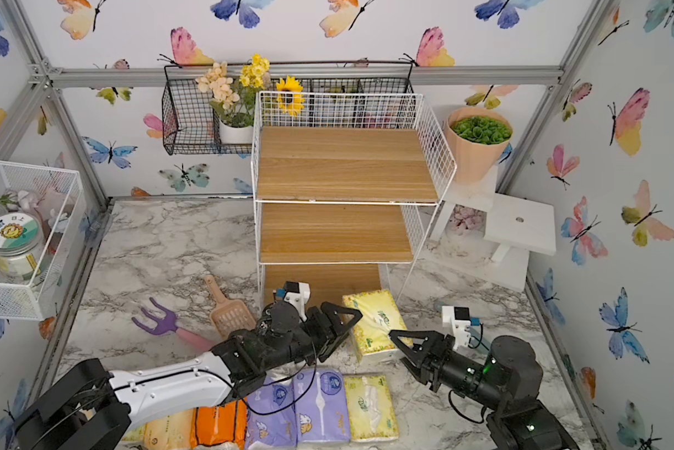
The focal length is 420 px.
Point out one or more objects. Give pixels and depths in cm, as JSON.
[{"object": "pink pot green plant", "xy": [476, 141], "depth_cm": 85.1}, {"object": "white small stand", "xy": [517, 228], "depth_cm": 95.4}]
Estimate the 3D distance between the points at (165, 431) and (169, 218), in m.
0.591
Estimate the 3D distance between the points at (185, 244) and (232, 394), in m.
0.604
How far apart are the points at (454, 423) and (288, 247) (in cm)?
49.2
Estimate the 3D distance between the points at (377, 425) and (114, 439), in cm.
52.3
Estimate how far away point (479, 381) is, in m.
0.648
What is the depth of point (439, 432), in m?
0.828
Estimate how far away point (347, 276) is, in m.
1.050
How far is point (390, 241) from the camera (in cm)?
81.2
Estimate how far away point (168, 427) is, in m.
0.792
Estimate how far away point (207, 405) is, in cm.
57.6
